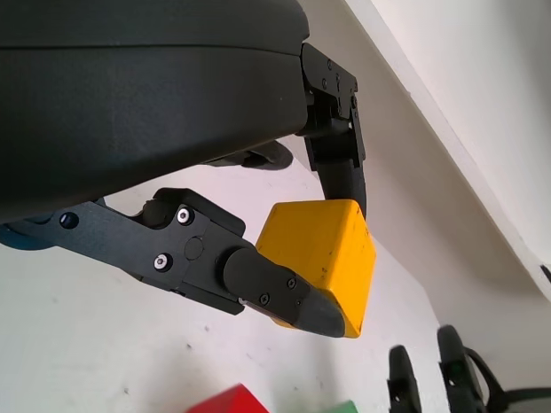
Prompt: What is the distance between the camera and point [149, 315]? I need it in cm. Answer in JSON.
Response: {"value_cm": 23.1}

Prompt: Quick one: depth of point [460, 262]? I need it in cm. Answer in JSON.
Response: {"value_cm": 77.6}

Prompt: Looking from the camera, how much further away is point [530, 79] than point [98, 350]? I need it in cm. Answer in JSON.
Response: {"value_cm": 36.4}

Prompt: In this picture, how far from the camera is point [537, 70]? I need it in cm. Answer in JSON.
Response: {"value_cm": 54.8}

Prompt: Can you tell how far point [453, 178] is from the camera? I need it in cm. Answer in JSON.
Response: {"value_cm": 63.6}

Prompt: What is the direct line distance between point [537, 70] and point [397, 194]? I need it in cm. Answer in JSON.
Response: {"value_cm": 29.3}

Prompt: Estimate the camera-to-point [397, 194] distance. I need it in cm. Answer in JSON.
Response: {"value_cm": 66.8}

